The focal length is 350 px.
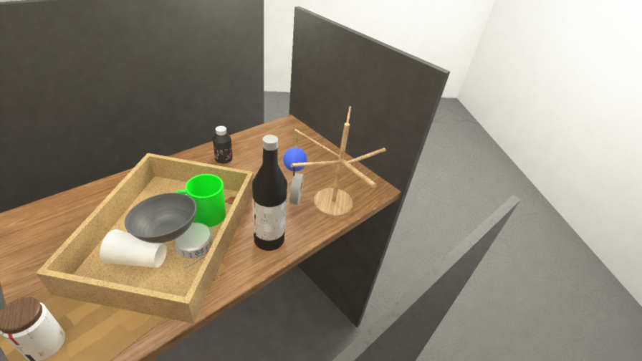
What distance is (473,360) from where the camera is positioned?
5.081ft

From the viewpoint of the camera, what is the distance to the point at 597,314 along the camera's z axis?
1.80 metres

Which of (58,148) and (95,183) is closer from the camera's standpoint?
(95,183)

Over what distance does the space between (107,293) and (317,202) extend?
528 mm

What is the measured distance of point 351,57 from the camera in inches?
40.02

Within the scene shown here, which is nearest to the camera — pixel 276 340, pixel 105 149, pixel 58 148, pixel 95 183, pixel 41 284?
pixel 41 284

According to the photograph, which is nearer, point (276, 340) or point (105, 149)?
point (105, 149)

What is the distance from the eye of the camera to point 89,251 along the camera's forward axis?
78.4cm

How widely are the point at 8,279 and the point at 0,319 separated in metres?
0.22

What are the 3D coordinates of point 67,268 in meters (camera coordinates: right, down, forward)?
(-0.526, 0.182, 0.725)

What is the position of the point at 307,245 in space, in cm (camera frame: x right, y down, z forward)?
(-3.5, 16.3, 87.5)

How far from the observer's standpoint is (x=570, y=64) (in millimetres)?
2285

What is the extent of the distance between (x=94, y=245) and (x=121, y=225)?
74mm

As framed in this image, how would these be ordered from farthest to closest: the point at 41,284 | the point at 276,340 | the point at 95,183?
the point at 276,340, the point at 95,183, the point at 41,284

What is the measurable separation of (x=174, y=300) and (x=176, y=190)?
0.40 metres

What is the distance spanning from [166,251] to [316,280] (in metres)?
1.06

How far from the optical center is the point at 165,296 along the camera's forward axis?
25.65 inches

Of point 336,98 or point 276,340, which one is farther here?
point 276,340

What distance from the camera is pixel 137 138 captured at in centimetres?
121.0

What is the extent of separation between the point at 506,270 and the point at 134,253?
1919mm

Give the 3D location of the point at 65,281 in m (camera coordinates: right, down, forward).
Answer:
(-0.486, 0.193, 0.664)

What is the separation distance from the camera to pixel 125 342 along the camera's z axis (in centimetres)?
65.3

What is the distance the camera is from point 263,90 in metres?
1.47
